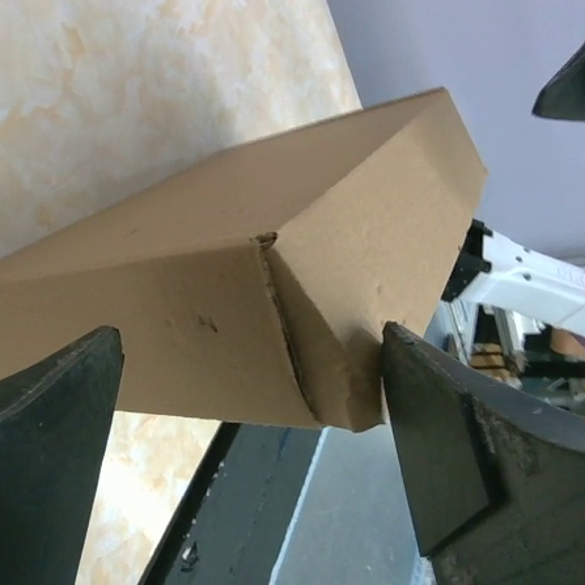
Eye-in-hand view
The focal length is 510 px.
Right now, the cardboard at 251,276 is 24 millimetres from the gripper tips.
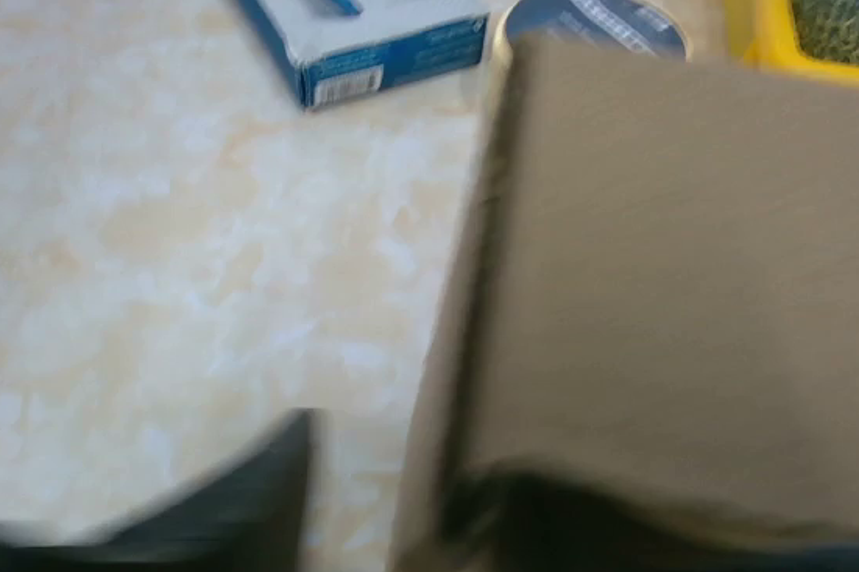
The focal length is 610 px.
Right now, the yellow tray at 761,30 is 284 millimetres from the gripper tips.
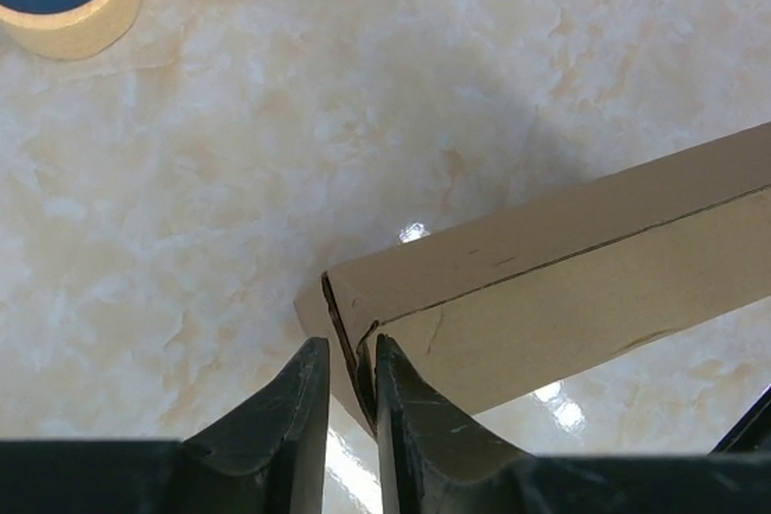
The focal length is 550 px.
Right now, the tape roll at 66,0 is 300 millimetres from the gripper tips.
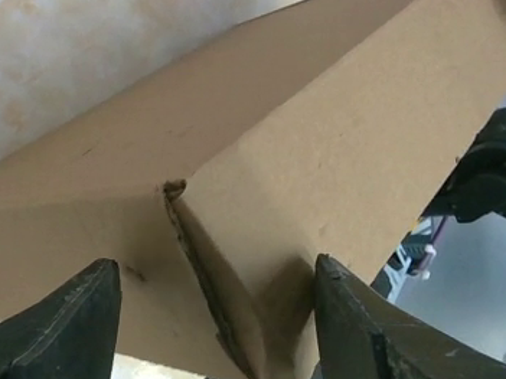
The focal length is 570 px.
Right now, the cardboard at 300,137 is 44 millimetres from the gripper tips.
